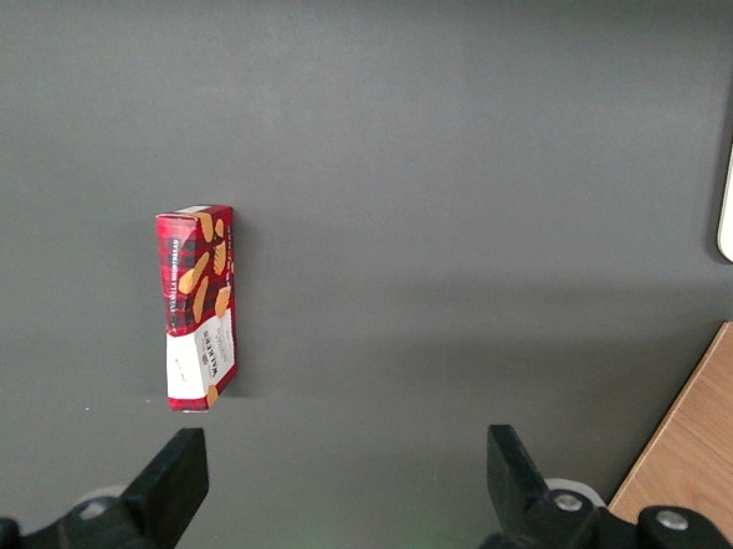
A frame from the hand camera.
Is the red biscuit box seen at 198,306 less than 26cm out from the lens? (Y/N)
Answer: N
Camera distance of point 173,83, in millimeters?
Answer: 505mm
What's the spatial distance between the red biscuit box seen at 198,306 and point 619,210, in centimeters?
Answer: 46.3cm
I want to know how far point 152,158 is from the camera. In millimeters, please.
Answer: 522mm
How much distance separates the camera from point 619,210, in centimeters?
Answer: 53.2cm
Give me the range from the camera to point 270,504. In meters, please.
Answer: 0.630m
